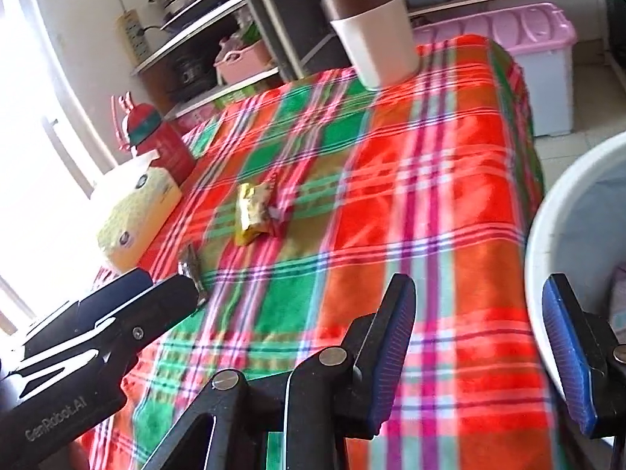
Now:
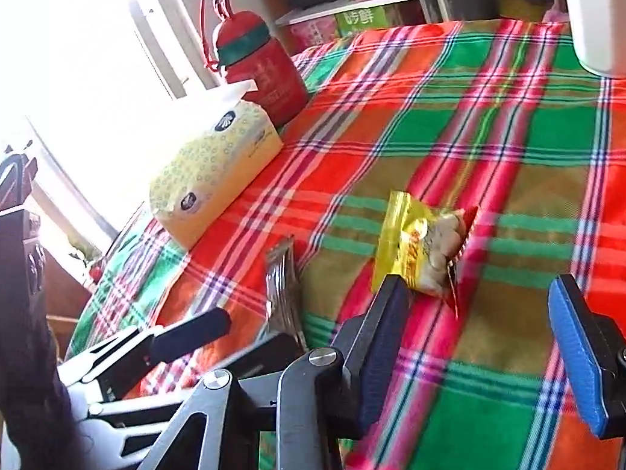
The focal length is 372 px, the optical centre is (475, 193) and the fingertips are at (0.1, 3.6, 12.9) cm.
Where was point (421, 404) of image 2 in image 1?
[261, 291]
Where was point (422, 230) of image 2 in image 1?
[251, 194]
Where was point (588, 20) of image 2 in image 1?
[357, 57]
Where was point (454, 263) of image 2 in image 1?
[270, 209]
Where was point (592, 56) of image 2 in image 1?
[368, 79]
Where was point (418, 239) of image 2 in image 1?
[249, 199]
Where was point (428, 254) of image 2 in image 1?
[254, 205]
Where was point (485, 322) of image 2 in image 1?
[292, 239]
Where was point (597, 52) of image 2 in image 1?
[369, 76]
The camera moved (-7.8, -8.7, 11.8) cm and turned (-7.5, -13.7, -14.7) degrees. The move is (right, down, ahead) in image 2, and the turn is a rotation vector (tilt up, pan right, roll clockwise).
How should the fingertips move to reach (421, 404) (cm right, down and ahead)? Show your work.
Same point in image 1: (261, 291)
Lens distortion: too large to triangulate
Depth by eye: about 14.1 cm
Right of the camera: about -2.3 cm
Down from the camera: about 9.1 cm
From the fingertips = (right, down, depth) - fingertips = (-2.3, 9.1, 14.1) - (0.1, 3.6, 12.9) = (-2.4, 5.5, 1.2) cm
Between the fingers? no
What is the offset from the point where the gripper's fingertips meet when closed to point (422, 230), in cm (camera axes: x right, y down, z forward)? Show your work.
Same point in image 1: (251, 194)
Lens distortion: too large to triangulate
Depth by eye: about 16.5 cm
Right of the camera = (x - centre x) * depth / focal length = (422 - 475) * 16.5 / 372 = -2.4 cm
Down from the camera = (y - centre y) * depth / focal length = (230 - 193) * 16.5 / 372 = 1.6 cm
From the fingertips = (right, down, depth) - fingertips = (-2.4, 1.6, 16.5) - (0.1, 3.6, 12.9) = (-2.5, -2.0, 3.6) cm
Between the fingers? no
